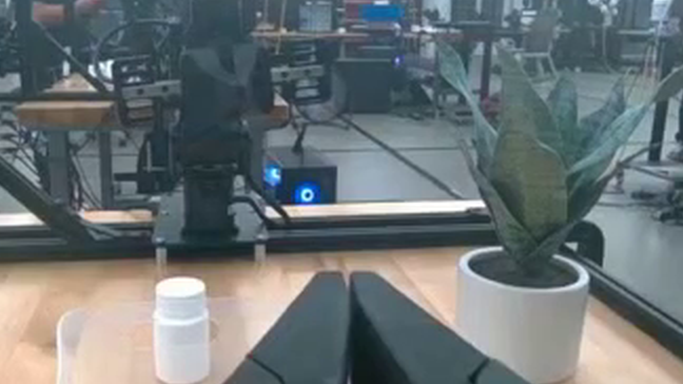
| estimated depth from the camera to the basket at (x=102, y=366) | 45 cm |
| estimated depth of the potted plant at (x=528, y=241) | 50 cm |
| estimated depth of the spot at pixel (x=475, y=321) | 51 cm |
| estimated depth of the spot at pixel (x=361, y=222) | 83 cm |
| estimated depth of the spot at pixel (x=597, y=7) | 466 cm |
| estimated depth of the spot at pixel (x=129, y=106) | 58 cm |
